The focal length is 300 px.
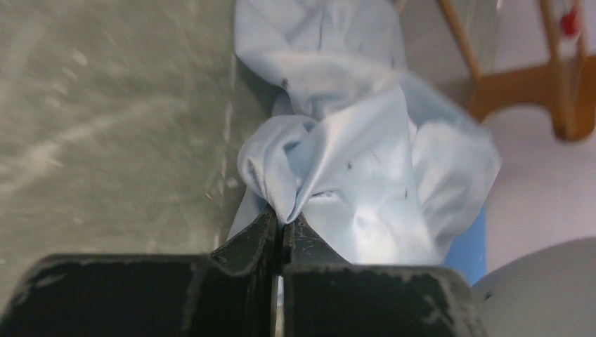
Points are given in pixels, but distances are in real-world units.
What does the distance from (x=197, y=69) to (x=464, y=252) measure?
51.6 cm

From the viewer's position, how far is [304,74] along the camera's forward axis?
23.2 cm

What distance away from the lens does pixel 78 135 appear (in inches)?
7.05

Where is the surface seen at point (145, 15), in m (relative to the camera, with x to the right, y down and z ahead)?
(-0.102, -0.104, 0.202)

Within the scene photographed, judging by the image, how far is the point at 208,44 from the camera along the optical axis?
0.757ft

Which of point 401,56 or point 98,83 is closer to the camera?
point 98,83

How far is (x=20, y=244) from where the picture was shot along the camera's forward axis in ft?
0.536

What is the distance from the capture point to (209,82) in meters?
0.232

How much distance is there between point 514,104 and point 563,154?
0.231 m

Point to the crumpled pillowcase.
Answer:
(366,155)

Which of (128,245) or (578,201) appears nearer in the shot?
(128,245)

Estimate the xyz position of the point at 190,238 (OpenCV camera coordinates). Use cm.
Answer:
(-7.9, 5.1, 22.5)

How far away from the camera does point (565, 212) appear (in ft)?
1.879

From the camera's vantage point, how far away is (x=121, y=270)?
3.3 centimetres

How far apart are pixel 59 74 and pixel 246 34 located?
13.2cm

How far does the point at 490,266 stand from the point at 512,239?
0.077m

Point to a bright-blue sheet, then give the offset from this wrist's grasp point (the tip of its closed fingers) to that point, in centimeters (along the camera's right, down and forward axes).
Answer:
(467, 246), offset (30.2, 11.4, 37.5)

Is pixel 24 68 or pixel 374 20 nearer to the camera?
pixel 24 68

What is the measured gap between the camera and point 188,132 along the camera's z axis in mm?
222
